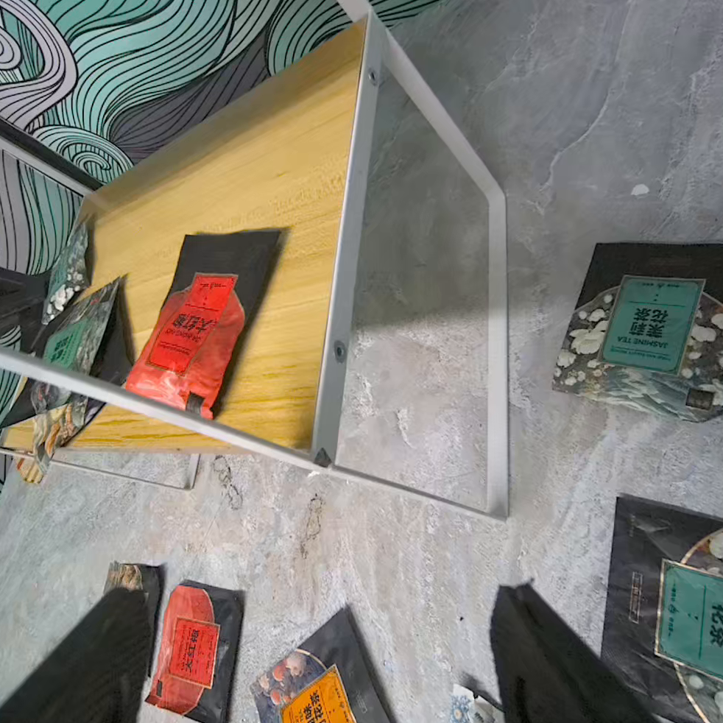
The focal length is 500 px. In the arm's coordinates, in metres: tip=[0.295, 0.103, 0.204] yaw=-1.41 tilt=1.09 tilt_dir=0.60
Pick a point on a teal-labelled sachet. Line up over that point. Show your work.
Teal-labelled sachet: pixel (657, 328)
Where the gripper would land: (579, 608)
Error right in the picture ~ 0.063 m
Error up in the picture ~ 0.117 m
Picture right, in the arm's axes = (cos(yaw), sin(yaw)) = (cos(-1.41), sin(-1.41)) = (0.160, -0.987)
Picture up, in the arm's axes = (-sin(yaw), cos(yaw)) = (0.987, 0.160)
Move = error right * picture right + error up * picture up = 0.063 * (0.160, -0.987) + 0.117 * (0.987, 0.160) = (0.126, -0.043) m
New position = tip + move = (0.295, 0.103) + (0.126, -0.043) = (0.421, 0.060) m
Distance to move = sqrt(0.126**2 + (-0.043)**2) = 0.133 m
Lined up already (within 0.02 m)? 0.133 >= 0.02, so no
